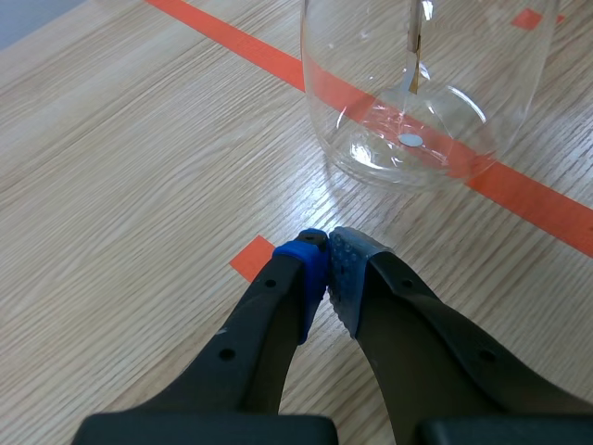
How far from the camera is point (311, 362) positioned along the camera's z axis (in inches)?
5.45

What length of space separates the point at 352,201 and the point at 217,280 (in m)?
0.072

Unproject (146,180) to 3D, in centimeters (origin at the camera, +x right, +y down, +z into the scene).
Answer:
(-8.8, -2.9, 20.9)

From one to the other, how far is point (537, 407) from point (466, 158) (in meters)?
0.138

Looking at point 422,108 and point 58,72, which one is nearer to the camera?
point 422,108

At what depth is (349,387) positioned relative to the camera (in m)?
0.131

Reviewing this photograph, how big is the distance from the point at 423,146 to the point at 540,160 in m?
0.051

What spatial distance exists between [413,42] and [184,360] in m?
0.160

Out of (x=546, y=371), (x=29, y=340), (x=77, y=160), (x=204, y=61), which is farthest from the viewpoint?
(x=204, y=61)

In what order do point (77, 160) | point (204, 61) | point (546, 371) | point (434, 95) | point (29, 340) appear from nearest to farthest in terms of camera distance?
point (546, 371)
point (29, 340)
point (434, 95)
point (77, 160)
point (204, 61)

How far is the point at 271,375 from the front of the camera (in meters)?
0.075

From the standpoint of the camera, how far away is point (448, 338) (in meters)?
0.069

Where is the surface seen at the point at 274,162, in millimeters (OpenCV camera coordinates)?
(-13, -36, 194)

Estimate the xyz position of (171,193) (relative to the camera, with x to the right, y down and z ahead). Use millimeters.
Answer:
(-70, -20, 199)

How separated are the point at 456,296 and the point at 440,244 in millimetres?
23

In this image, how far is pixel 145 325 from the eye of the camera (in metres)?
0.160

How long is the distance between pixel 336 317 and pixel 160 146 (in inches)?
5.98

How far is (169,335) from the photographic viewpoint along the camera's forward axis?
0.512ft

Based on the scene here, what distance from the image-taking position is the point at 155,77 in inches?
10.38

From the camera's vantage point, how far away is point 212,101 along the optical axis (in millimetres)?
234

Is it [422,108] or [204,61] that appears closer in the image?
[422,108]

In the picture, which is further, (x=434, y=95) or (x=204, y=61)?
(x=204, y=61)

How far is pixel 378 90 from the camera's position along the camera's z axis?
206 millimetres
